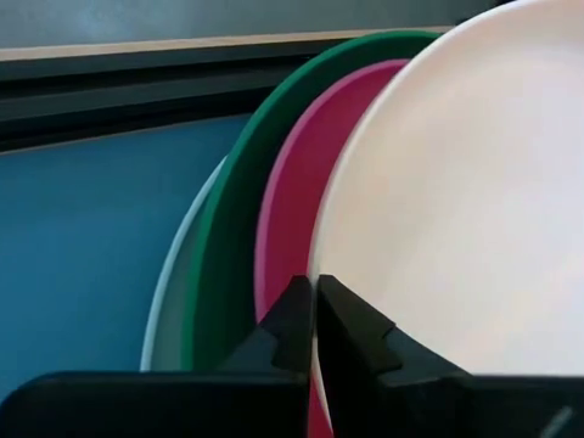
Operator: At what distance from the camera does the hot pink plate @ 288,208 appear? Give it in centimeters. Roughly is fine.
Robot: 13
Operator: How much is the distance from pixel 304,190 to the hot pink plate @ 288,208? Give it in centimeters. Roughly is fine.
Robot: 1
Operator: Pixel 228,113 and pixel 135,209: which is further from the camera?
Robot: pixel 228,113
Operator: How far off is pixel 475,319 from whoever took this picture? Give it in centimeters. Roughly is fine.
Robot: 14
